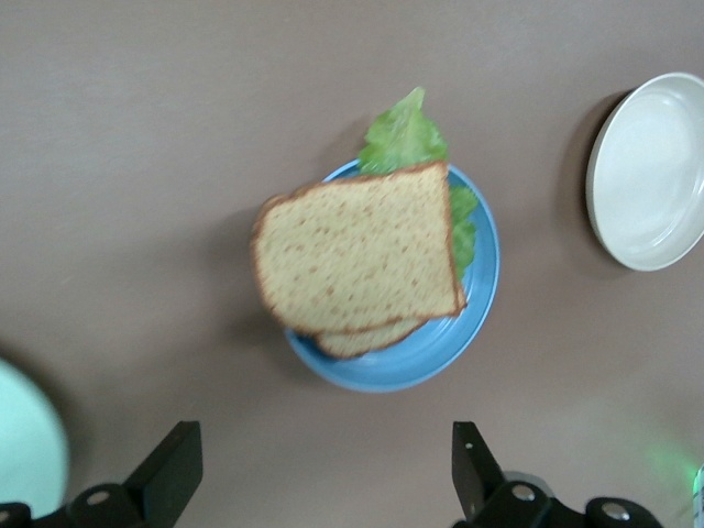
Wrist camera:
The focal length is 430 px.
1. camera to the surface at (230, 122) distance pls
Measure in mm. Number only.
303
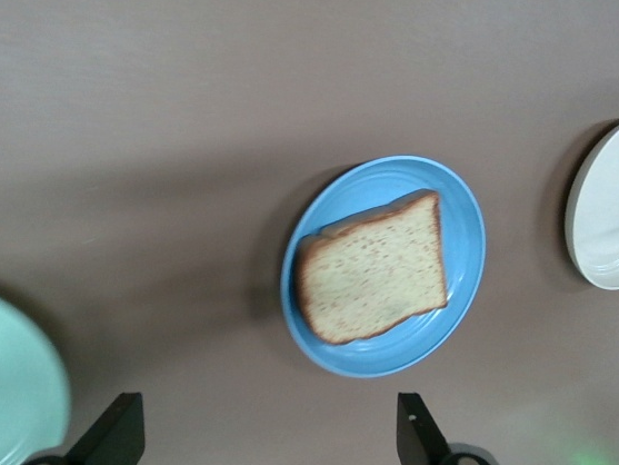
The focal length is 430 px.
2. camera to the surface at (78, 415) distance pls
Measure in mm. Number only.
320
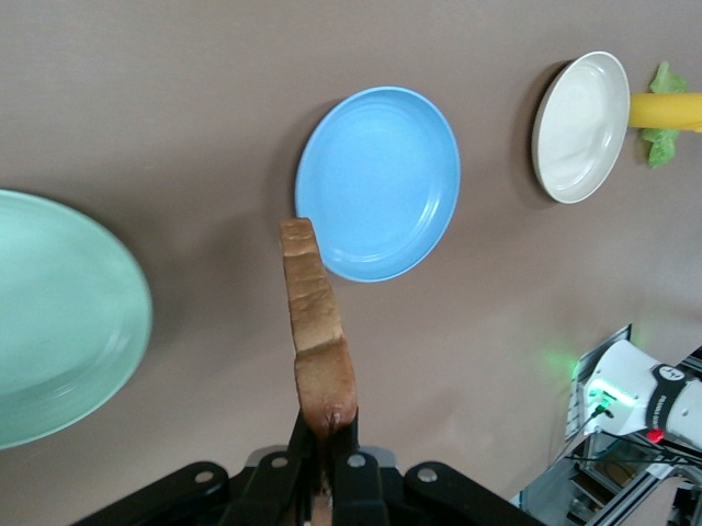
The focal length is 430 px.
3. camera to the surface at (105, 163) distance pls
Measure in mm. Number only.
324
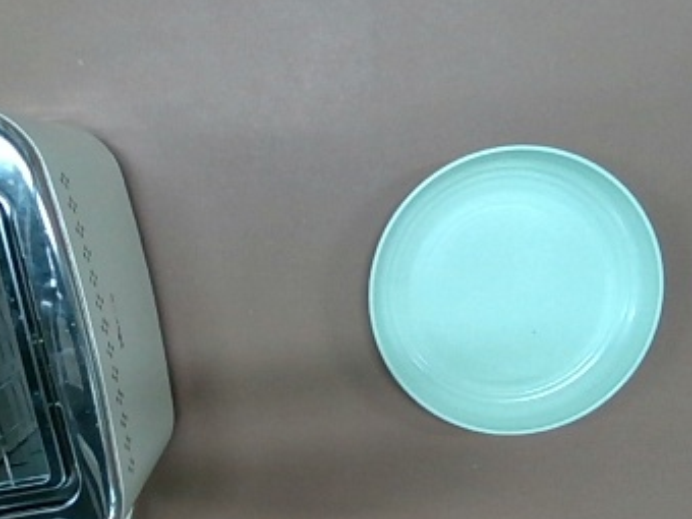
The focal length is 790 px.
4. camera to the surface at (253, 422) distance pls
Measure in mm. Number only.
568
